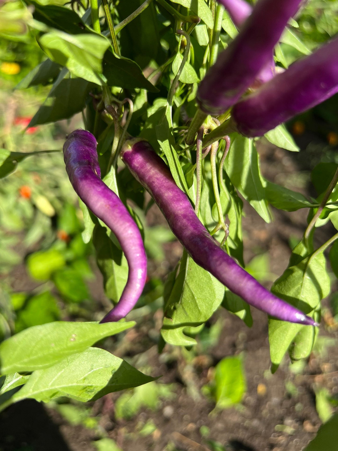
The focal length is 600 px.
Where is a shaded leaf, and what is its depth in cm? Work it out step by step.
Position in the image: (247, 174)
Edges: (233, 134), (266, 222)
Apparent size = sqrt((266 - 233)^2 + (222 - 134)^2) = 94 px
Physical size: about 5.0 cm
Depth = focal length * physical size / apparent size = 600 * 5.0 / 94 = 31.9 cm
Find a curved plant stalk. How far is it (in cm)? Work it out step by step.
Position in the image: (217, 196)
Edges: (212, 144), (227, 249)
Apparent size = sqrt((227 - 212)^2 + (249 - 144)^2) = 106 px
Physical size: about 5.1 cm
Depth = focal length * physical size / apparent size = 600 * 5.1 / 106 = 28.9 cm
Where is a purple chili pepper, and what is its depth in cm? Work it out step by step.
Position in the image: (199, 233)
Edges: (123, 145), (313, 325)
Apparent size = sqrt((313 - 123)^2 + (325 - 145)^2) = 262 px
Physical size: about 11.7 cm
Depth = focal length * physical size / apparent size = 600 * 11.7 / 262 = 26.8 cm
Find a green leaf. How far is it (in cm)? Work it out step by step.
Position in the image: (82, 377)
Edges: (15, 394), (153, 377)
Apparent size = sqrt((153 - 15)^2 + (394 - 377)^2) = 139 px
Physical size: about 6.8 cm
Depth = focal length * physical size / apparent size = 600 * 6.8 / 139 = 29.4 cm
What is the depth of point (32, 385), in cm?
28.0
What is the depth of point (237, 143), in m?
0.32
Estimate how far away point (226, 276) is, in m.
0.25
